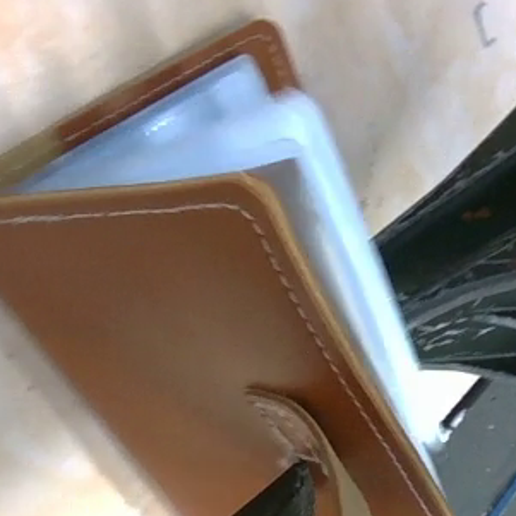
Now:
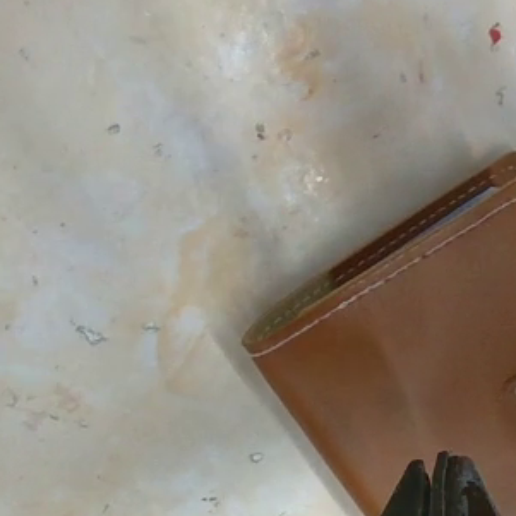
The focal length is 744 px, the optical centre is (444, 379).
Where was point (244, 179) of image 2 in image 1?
out of view
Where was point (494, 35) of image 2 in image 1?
out of view
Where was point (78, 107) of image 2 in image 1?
out of view
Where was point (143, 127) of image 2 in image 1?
out of view
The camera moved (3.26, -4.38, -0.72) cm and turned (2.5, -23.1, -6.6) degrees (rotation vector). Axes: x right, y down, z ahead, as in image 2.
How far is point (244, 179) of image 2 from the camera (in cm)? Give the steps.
In image 1: out of view, so can't triangulate
Estimated depth ≈ 15.5 cm
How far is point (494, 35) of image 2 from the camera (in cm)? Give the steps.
In image 1: out of view, so can't triangulate
Estimated depth ≈ 17.5 cm
